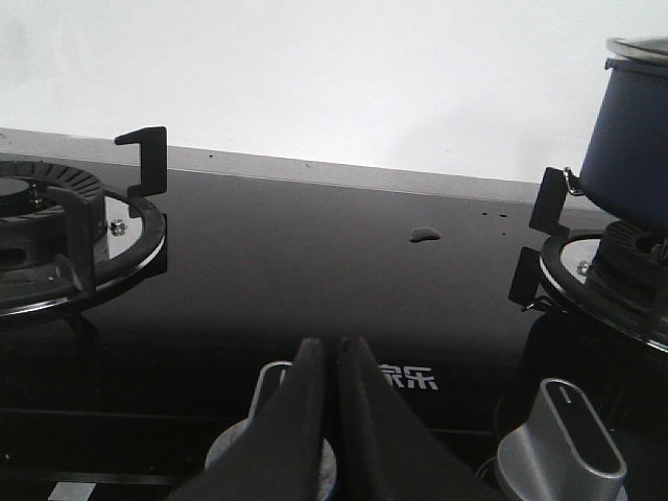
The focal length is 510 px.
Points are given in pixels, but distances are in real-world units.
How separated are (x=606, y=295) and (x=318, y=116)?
33.2 cm

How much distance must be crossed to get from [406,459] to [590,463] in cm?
9.5

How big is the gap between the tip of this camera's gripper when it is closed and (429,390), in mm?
133

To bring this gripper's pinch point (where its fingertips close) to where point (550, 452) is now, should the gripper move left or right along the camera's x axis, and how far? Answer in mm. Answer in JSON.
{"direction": "right", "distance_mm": 64}

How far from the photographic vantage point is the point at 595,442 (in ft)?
0.478

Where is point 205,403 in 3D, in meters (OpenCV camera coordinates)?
(-0.054, 0.072, 0.214)

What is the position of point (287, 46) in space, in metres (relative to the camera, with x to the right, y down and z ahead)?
(-0.047, -0.182, 0.514)

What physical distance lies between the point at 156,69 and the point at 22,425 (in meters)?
0.398

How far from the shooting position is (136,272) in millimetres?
303

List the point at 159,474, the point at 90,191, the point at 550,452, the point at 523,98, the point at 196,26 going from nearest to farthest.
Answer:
the point at 550,452 < the point at 159,474 < the point at 90,191 < the point at 196,26 < the point at 523,98

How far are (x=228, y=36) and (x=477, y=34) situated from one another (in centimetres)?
25.0

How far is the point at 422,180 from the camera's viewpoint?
54.7 cm

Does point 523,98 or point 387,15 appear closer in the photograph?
point 387,15

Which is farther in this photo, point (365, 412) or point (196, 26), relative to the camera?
point (196, 26)

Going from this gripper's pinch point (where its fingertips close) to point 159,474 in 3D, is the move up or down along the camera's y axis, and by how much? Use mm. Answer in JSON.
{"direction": "down", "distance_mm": 52}

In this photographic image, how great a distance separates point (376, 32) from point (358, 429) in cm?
49.3

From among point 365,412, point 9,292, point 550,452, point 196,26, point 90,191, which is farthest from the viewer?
point 196,26

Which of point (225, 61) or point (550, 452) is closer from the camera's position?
point (550, 452)

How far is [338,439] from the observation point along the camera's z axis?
0.310 feet

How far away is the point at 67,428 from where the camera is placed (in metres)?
0.196

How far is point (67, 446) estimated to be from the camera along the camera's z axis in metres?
0.189

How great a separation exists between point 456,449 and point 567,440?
0.068 meters

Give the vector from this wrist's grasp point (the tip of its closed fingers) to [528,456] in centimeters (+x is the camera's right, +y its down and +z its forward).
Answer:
(6.1, 3.7, 4.5)

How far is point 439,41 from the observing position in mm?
525

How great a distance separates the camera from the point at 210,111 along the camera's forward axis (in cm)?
53.3

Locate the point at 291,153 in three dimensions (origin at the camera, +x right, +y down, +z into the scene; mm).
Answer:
(-47, -82, 559)

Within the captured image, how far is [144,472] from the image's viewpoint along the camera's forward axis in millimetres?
182
